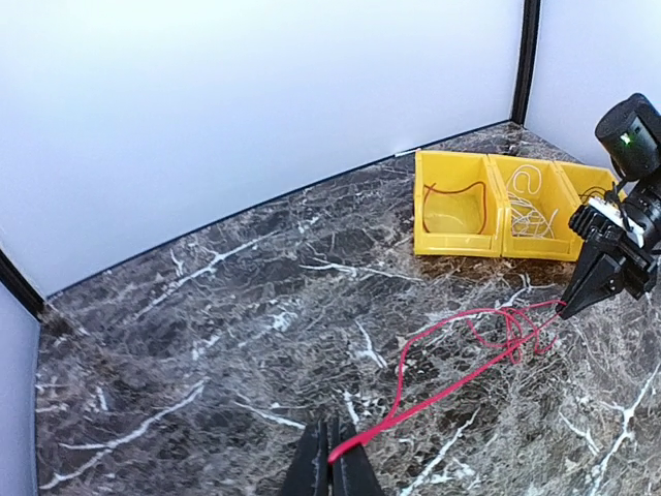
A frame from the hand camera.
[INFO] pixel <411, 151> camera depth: 73 centimeters
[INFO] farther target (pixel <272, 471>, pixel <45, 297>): Pixel <45, 297>
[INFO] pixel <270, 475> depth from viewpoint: 31 centimeters
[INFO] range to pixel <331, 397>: 36 centimeters
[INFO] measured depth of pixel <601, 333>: 36 centimeters
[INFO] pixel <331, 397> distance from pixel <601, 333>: 36 centimeters
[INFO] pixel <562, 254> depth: 42 centimeters
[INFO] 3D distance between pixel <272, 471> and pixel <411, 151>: 65 centimeters
